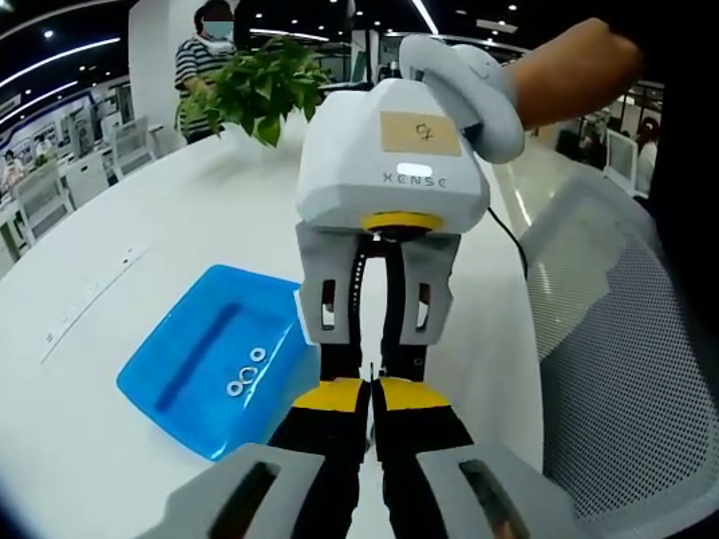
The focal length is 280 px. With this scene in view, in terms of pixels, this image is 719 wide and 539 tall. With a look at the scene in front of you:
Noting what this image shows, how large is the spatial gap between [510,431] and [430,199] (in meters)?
0.215

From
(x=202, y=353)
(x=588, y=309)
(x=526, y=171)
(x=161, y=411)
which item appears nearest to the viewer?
(x=161, y=411)

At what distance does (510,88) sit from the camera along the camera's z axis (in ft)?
0.245

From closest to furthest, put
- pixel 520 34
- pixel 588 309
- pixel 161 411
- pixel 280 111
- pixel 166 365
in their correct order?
pixel 161 411, pixel 166 365, pixel 588 309, pixel 280 111, pixel 520 34

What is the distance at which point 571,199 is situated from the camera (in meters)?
0.311

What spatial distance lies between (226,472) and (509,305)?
321 millimetres

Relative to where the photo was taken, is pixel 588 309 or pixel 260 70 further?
pixel 260 70

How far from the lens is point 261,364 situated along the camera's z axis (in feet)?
0.787

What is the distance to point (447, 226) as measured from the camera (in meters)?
0.094

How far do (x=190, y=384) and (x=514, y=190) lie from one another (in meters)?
3.068

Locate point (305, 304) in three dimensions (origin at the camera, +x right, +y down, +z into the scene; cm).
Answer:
(-2.8, 1.8, 14.5)

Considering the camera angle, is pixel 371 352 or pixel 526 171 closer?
pixel 371 352

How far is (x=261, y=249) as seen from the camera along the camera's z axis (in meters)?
0.385

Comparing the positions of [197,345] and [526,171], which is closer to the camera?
[197,345]

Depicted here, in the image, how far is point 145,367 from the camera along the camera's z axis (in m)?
0.184

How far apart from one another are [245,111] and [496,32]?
20.012 ft

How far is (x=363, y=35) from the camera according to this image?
5.059ft

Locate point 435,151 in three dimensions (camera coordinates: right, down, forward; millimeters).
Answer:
(22, -34, 76)

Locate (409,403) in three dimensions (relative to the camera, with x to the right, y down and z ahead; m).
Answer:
(0.016, 0.045, 0.087)

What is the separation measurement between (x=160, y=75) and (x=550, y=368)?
3.497 m

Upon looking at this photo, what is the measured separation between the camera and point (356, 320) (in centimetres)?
15.1

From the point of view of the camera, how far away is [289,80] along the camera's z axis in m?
0.530

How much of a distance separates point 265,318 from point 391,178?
9.69 inches
